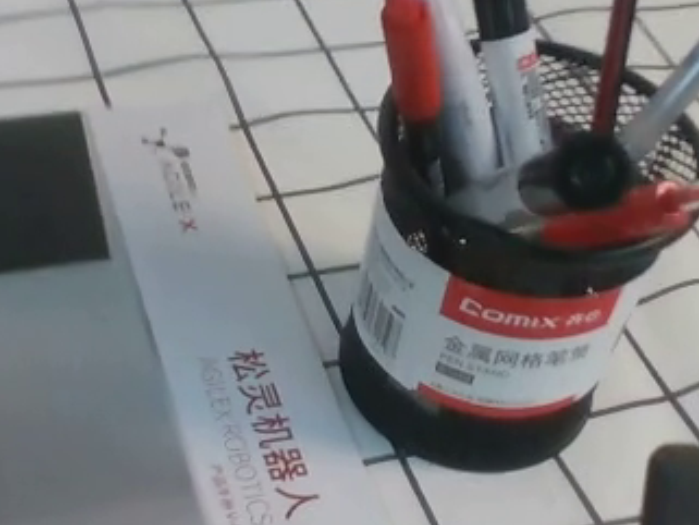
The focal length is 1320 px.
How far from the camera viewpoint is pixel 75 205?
47.1cm

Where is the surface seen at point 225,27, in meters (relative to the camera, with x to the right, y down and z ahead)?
(-0.053, -0.102, 0.566)

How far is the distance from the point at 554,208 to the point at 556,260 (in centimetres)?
1.4

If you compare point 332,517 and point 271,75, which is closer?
point 332,517

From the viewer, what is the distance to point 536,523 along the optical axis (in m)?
0.398

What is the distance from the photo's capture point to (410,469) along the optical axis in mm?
405

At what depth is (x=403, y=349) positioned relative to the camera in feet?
1.265

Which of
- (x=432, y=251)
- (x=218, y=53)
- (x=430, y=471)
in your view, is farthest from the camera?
(x=218, y=53)

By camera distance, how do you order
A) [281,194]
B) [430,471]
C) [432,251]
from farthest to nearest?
[281,194], [430,471], [432,251]

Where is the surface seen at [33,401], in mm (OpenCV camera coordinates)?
(-99, 44, 407)

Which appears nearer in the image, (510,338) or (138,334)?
(510,338)

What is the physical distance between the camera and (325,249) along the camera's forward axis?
0.474 metres

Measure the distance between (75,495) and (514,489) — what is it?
132mm

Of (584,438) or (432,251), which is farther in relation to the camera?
(584,438)

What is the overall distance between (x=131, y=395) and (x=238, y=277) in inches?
2.55

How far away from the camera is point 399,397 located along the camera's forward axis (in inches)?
15.63

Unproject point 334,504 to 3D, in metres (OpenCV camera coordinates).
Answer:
(-0.005, 0.072, 0.394)

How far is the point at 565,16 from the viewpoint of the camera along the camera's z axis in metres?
0.603

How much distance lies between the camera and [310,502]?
1.291 ft

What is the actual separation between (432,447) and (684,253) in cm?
14.5

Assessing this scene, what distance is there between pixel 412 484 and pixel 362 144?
6.46 inches

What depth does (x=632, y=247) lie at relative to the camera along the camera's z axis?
13.54 inches

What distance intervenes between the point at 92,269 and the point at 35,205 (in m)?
0.037
